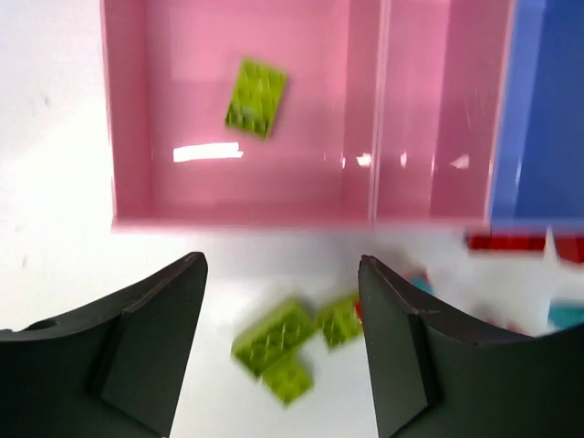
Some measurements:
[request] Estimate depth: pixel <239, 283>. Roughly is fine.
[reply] around 29 centimeters
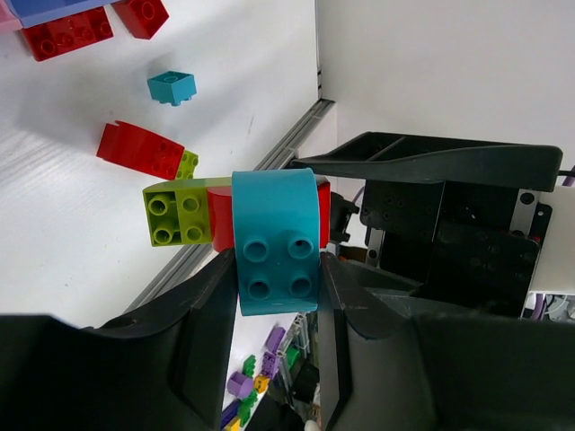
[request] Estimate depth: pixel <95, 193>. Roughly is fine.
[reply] around 32 centimeters
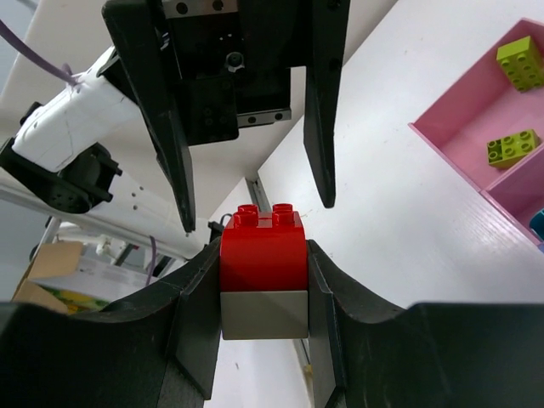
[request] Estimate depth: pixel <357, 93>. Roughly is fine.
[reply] around 69 centimeters
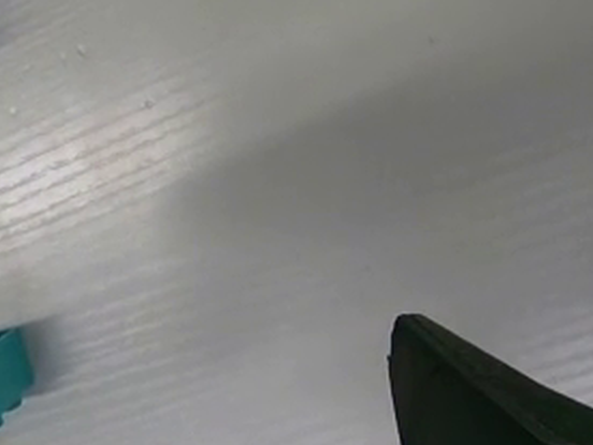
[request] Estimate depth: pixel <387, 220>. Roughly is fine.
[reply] around 25 centimeters
